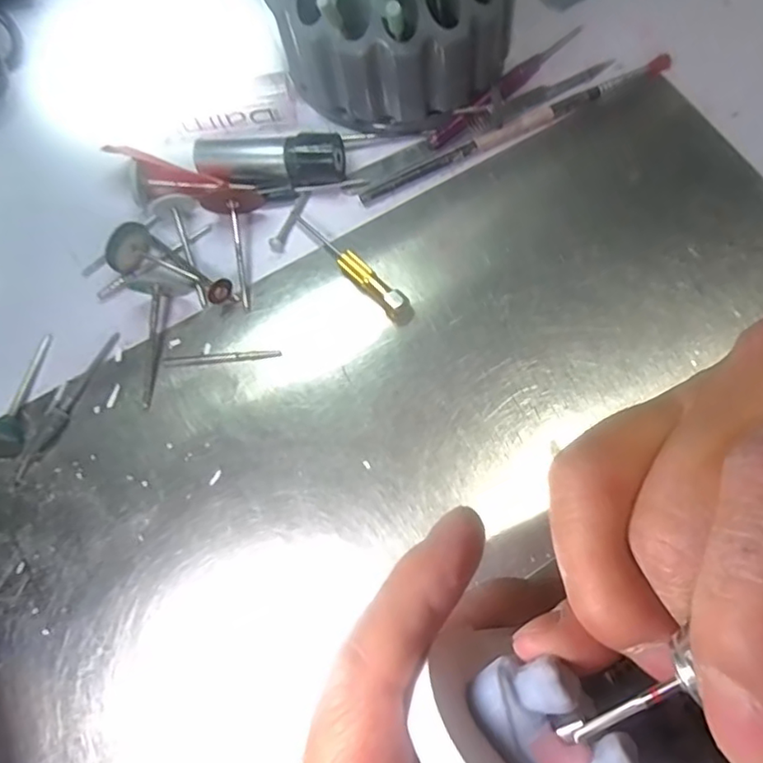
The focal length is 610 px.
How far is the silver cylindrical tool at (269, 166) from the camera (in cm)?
25.0
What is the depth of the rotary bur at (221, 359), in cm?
22.9
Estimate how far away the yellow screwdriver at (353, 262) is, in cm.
24.2
